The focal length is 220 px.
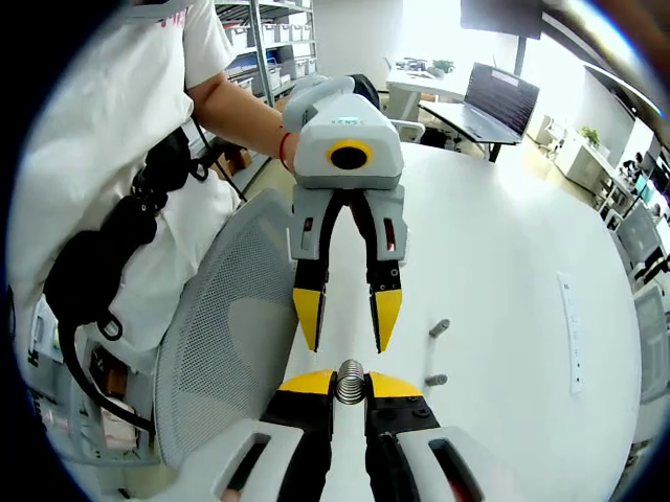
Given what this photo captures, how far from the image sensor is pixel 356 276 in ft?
1.251

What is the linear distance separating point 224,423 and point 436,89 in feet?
7.168

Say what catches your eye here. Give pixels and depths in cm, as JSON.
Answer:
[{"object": "worktop", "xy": [503, 263], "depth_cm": 38.1}]

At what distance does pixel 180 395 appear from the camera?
175 millimetres

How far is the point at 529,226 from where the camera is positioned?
0.433 metres

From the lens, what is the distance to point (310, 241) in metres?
0.161

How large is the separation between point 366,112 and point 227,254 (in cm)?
26.4

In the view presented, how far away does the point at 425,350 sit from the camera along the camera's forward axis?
307 mm

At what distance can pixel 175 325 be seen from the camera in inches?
8.16

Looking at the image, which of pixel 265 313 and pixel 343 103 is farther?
pixel 265 313

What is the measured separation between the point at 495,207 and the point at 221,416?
0.706m

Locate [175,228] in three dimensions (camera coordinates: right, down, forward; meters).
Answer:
(-0.170, -0.038, 0.173)

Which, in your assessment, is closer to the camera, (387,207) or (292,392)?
(292,392)

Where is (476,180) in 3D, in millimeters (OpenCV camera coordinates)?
(379, -250, 527)

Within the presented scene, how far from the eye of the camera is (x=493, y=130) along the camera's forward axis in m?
0.540

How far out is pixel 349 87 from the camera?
0.115 m

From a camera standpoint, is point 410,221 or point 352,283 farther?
point 410,221

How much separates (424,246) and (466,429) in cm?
33.8
